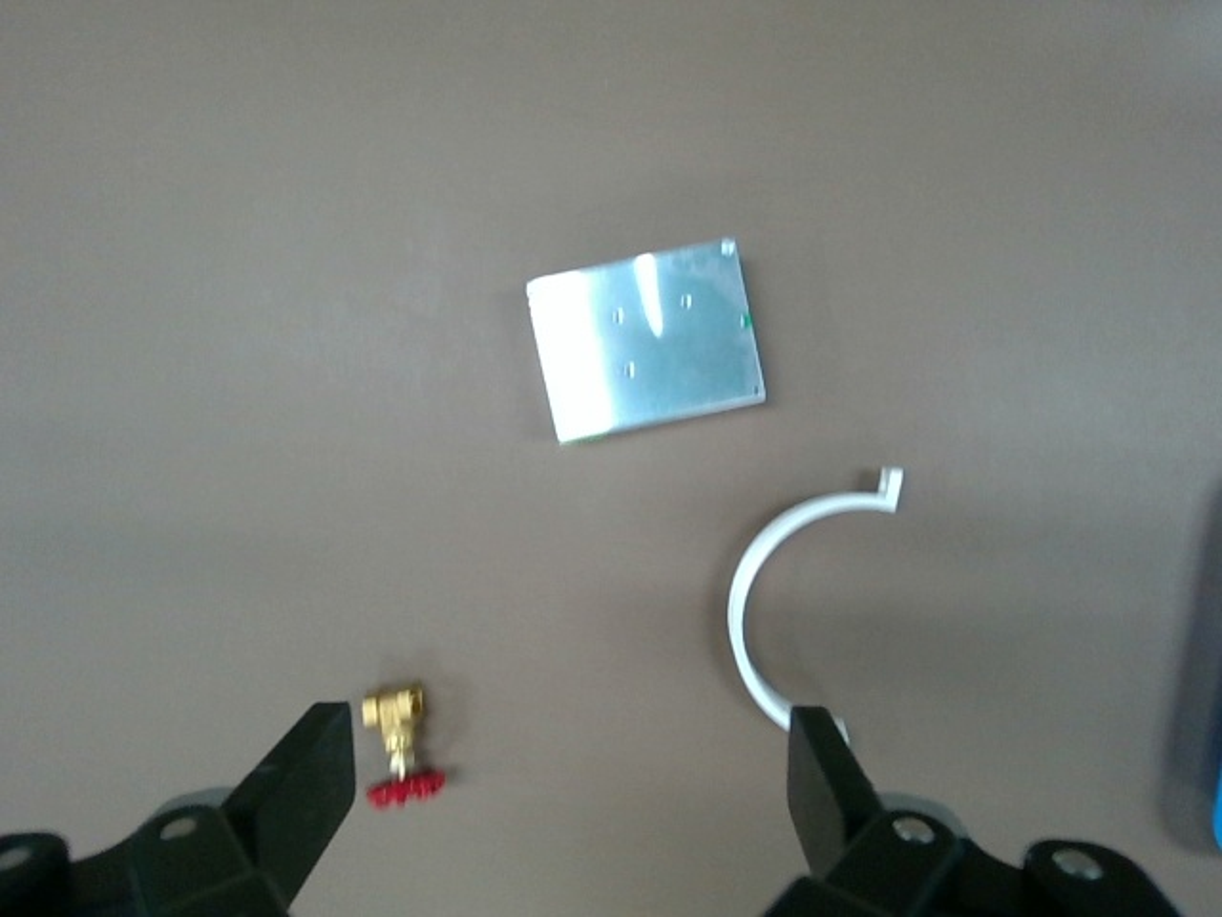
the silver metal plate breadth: 5.2 inches
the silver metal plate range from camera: 17.7 inches
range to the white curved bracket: 18.3 inches
